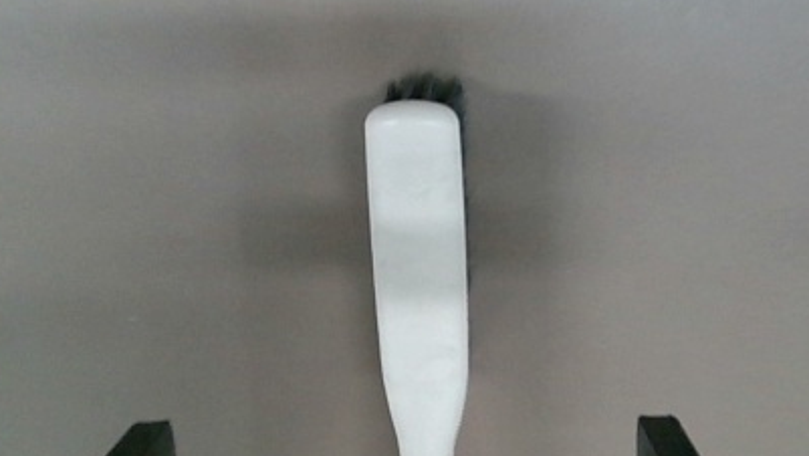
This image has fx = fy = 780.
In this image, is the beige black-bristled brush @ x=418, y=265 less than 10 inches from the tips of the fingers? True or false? True.
